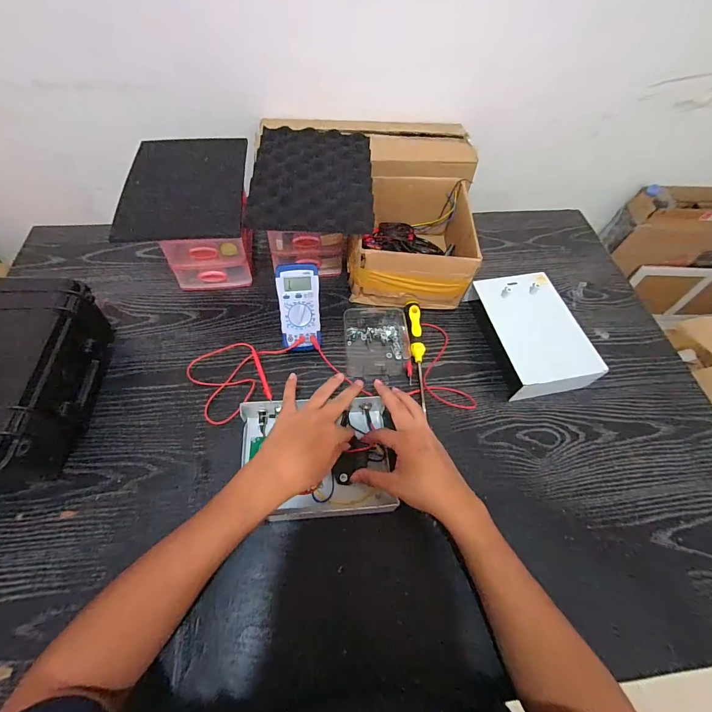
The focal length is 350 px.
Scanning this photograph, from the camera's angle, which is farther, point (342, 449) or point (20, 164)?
point (20, 164)

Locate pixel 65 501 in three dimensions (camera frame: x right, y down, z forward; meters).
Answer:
(-0.386, 0.190, 0.462)

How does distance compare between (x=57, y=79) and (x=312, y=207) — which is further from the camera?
(x=57, y=79)

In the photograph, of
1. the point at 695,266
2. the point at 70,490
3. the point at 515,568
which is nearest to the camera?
the point at 515,568

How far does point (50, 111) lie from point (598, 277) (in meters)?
1.66

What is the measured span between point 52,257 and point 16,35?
88.5 cm

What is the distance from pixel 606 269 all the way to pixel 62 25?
64.33 inches

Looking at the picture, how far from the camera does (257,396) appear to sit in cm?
54.2

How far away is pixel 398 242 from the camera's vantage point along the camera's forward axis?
0.67m

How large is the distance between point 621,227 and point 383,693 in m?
1.56

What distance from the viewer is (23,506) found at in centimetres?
44.7

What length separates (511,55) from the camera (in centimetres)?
176.4

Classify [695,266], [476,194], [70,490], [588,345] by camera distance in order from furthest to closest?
1. [476,194]
2. [695,266]
3. [588,345]
4. [70,490]

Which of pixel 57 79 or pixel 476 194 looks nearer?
pixel 57 79

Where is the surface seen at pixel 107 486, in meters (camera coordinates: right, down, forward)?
(-0.339, 0.175, 0.476)

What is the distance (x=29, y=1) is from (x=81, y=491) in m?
1.40

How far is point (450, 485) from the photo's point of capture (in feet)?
1.40

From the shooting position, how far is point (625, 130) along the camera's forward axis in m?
1.61

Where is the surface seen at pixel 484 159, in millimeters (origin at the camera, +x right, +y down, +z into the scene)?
(800, -1242, 2174)

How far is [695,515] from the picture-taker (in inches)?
20.87

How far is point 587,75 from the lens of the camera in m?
1.68

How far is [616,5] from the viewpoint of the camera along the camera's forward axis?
1.43 m
